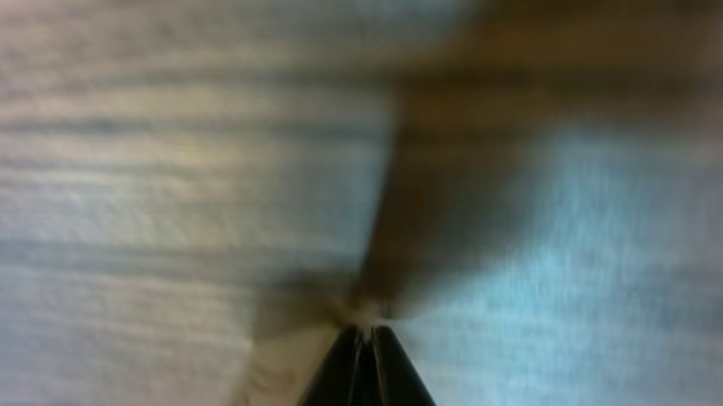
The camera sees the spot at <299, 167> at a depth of 84 mm.
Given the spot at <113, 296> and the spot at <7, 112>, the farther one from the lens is the spot at <113, 296>.
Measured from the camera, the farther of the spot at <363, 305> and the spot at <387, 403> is the spot at <363, 305>.
